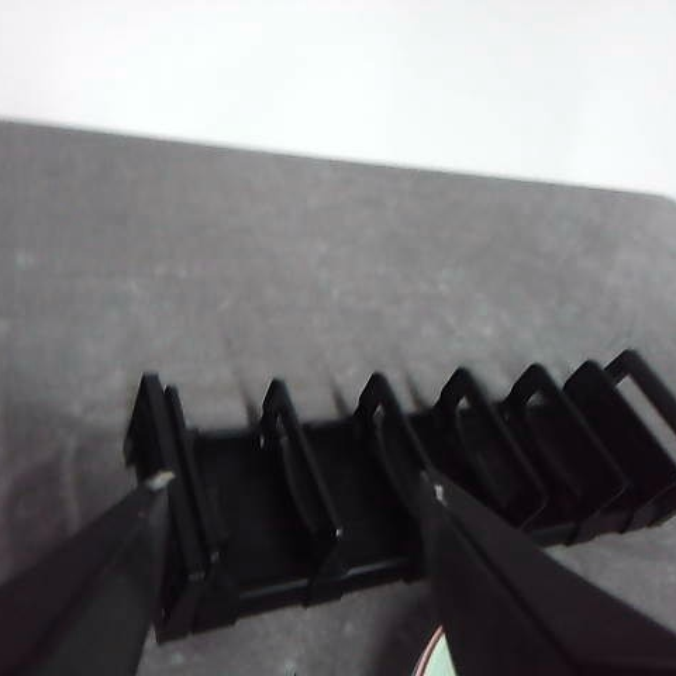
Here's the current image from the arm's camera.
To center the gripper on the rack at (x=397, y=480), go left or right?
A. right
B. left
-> A
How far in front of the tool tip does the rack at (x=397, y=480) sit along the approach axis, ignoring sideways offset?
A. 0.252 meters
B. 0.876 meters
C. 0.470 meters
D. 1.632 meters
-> A
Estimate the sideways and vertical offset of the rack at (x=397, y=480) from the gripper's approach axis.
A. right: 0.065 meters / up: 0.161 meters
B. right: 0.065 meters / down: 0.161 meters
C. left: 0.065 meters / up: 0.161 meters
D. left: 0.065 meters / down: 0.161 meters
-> B
